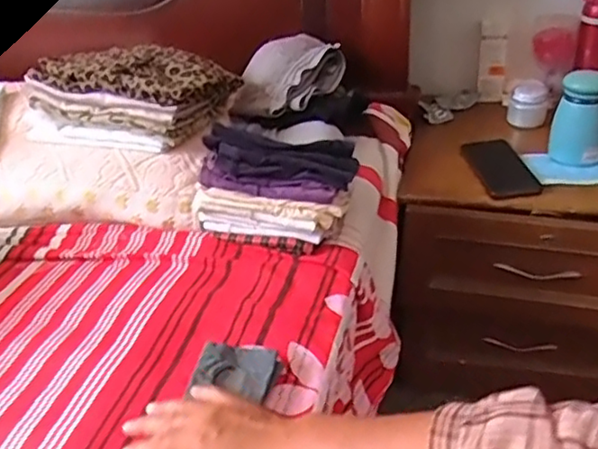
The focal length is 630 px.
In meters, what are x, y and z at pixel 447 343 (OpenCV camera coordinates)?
(0.258, 0.208, 1.097)

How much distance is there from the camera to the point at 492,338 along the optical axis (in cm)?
105.8

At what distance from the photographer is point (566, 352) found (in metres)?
1.036

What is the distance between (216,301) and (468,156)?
52.4cm

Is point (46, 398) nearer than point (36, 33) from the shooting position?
Yes

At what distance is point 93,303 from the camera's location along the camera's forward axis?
74.2 centimetres

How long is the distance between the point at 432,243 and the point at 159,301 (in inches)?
16.49

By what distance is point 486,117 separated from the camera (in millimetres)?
1143

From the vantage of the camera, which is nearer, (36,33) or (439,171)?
(439,171)

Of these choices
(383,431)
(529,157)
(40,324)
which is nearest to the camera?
(383,431)

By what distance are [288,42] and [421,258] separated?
39.5 centimetres

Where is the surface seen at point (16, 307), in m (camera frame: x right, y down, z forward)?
(-0.346, 0.102, 0.772)

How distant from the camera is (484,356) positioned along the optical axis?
3.604 feet

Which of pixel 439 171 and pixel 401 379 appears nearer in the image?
pixel 439 171

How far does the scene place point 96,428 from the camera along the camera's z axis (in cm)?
59.2

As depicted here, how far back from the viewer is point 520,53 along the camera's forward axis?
1.133 m

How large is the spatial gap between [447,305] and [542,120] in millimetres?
376

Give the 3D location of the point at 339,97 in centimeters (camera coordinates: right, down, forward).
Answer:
(6.3, -19.9, 99.2)

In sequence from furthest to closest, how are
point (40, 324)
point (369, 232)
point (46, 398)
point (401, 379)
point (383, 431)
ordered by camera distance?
point (401, 379)
point (369, 232)
point (40, 324)
point (46, 398)
point (383, 431)

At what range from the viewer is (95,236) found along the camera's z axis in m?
0.868

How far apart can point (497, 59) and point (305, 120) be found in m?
0.436

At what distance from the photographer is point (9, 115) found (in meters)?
1.063

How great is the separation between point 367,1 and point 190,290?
574 millimetres
